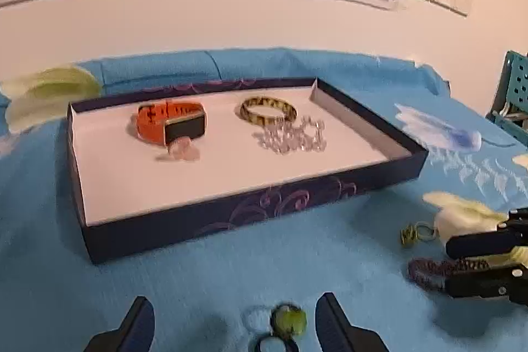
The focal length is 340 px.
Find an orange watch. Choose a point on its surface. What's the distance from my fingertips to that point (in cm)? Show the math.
Where the fingertips would meet: at (232, 303), depth ≈ 13.1 cm
Orange watch: at (162, 122), depth ≈ 27.2 cm
Ahead = object depth − fingertip depth = 27.2 − 13.1 = 14.1 cm
Right of the fingertips ≈ -5.9 cm
Down from the fingertips ≈ -11.2 cm
Distance = √(ahead² + right² + down²) = √(14.1² + (-5.9)² + (-11.2)²) = 18.9 cm
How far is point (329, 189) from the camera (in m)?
0.237
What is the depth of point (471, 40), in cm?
59.5
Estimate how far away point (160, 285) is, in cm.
18.2
